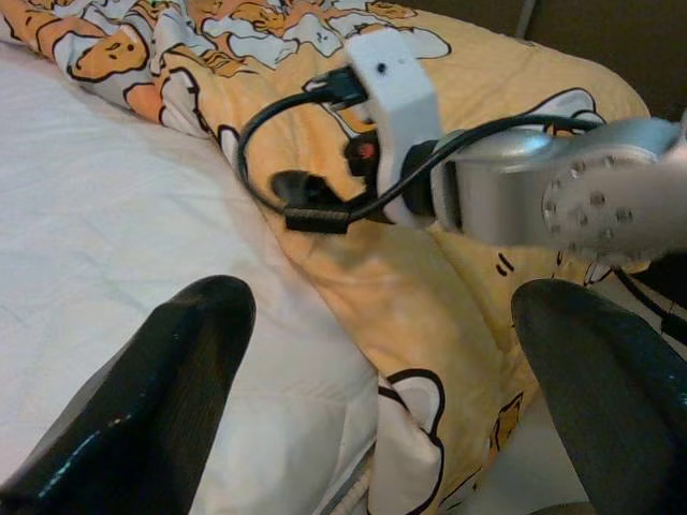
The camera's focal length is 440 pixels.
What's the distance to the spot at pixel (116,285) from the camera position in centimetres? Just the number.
33
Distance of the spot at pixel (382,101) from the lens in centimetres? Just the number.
23
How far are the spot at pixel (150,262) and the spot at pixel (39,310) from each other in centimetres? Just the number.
8
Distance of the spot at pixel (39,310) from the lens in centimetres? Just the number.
31
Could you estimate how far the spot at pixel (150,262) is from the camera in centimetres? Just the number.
35
